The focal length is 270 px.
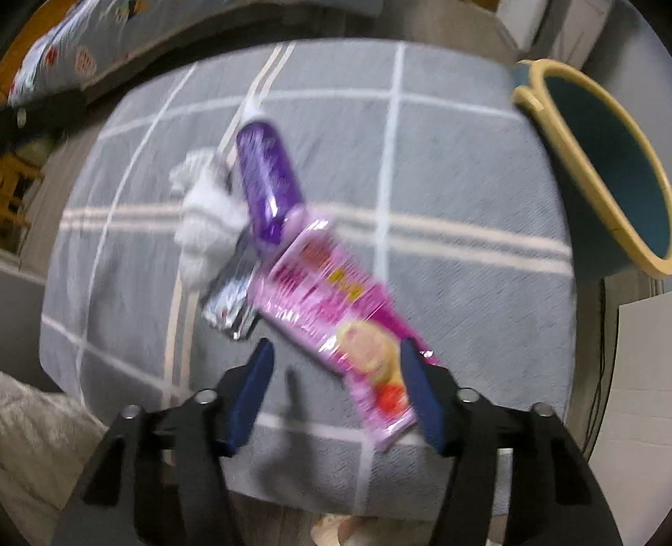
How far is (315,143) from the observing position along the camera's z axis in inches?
7.00

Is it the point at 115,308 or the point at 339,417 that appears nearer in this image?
the point at 339,417

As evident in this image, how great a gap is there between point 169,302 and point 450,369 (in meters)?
0.181

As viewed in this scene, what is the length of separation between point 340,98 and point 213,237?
153 millimetres

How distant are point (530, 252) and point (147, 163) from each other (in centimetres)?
32.4

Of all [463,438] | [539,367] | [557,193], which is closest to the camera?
[463,438]

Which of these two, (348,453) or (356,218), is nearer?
(348,453)

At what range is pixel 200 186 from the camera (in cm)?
14.5

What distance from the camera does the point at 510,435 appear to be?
0.192ft

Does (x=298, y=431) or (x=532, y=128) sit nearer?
(x=298, y=431)

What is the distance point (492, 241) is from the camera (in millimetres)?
145

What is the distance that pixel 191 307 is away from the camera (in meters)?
0.156

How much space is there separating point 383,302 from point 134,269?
188 millimetres

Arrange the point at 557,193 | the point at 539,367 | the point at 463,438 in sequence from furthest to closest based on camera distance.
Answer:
the point at 557,193, the point at 539,367, the point at 463,438

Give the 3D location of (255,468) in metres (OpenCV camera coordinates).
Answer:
(-0.048, 0.117, 0.125)

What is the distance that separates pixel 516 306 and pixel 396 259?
80 mm

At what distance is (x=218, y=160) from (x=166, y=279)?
92 mm

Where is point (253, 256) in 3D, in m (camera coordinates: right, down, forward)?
(-0.047, -0.009, 0.149)

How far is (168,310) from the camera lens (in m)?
0.157

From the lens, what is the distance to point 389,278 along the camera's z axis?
14.7 cm

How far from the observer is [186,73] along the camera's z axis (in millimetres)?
230

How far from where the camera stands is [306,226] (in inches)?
4.88

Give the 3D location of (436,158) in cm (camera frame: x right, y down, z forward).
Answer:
(6.9, -7.9, 16.4)
